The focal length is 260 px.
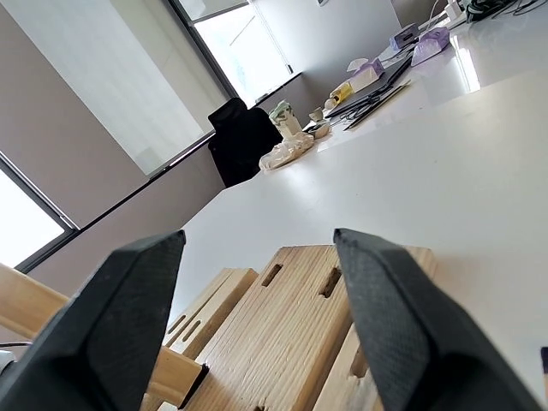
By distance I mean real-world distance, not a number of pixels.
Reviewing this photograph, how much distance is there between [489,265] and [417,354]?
0.171 m

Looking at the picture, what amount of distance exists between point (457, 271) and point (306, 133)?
0.674 m

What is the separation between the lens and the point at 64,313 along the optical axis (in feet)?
0.188

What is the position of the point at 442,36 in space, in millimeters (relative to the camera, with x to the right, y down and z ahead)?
(488, -520, 730)

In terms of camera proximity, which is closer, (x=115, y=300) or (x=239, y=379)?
(x=115, y=300)

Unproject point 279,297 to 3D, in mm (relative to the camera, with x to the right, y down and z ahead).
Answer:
(9, 71, 238)

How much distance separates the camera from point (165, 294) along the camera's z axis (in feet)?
0.268

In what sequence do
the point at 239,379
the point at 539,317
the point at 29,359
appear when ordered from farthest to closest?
the point at 239,379, the point at 539,317, the point at 29,359

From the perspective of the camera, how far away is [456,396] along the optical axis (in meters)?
0.048

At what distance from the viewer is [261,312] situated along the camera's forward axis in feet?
0.770

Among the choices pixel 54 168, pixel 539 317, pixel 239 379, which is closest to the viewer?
pixel 539 317

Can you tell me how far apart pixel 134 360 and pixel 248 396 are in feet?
0.447

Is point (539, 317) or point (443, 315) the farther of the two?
point (539, 317)

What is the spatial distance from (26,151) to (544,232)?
1589mm

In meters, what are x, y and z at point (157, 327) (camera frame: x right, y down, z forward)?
(-0.033, 0.032, 0.077)

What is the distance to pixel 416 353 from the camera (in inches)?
2.12

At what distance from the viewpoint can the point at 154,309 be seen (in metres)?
0.075

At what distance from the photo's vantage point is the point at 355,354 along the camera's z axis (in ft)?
0.502

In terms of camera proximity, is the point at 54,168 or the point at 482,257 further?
the point at 54,168

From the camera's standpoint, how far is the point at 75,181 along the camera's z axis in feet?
3.973

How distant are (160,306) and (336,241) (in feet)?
0.207

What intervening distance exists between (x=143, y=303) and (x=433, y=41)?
0.988 metres

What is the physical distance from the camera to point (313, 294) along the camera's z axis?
21.6 centimetres
